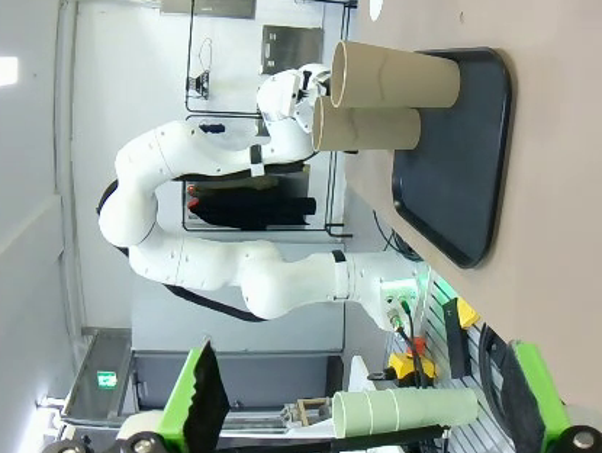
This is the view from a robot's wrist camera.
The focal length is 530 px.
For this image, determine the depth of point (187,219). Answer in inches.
~174.6 in.

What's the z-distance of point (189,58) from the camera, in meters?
~4.107 m.

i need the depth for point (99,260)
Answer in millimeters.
~4465 mm.

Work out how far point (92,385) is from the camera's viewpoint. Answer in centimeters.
~446.9 cm.

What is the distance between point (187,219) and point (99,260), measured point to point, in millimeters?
~906 mm.

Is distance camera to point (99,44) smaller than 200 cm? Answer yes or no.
No.

